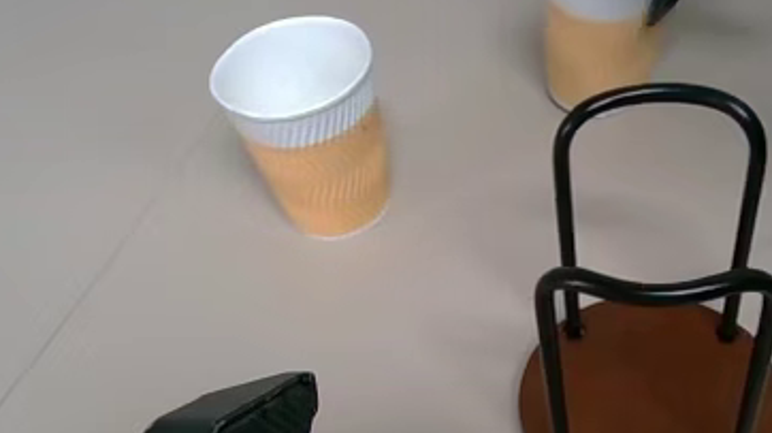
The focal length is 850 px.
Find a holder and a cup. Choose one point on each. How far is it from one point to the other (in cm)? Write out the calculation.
Holder: pixel (636, 429), depth: about 32.3 cm
Cup: pixel (295, 79), depth: about 38.8 cm
Difference in the image plane: about 21.4 cm
Depth difference = 38.8 - 32.3 = 6.5 cm
Straight-line distance = sqrt(difference in the image plane^2 + depth difference^2) = sqrt(21.4^2 + 6.5^2) = 22.4 cm
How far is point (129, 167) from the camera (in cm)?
46.2
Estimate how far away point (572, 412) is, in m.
0.331
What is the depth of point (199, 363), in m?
0.377
